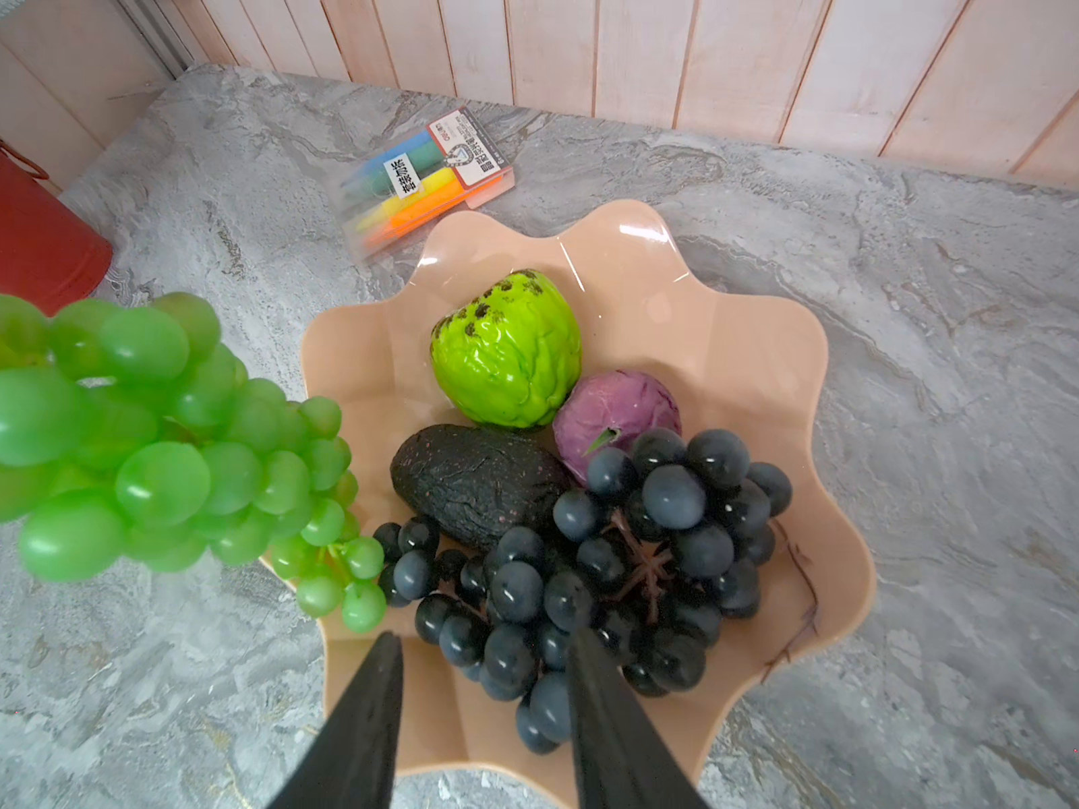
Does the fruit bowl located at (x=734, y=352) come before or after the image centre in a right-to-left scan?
before
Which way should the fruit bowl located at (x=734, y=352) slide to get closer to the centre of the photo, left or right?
left
